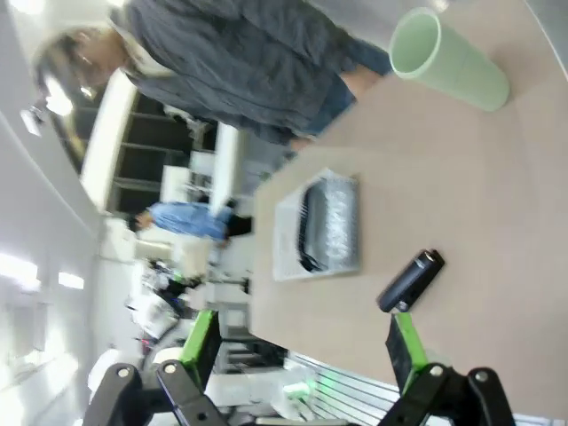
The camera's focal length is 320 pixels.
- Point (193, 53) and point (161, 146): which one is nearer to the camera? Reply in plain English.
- Point (193, 53) is closer to the camera.
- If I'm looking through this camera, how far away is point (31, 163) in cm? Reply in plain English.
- Around 245.0cm.
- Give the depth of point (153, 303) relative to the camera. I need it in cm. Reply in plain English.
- Roughly 106.9cm from the viewpoint.
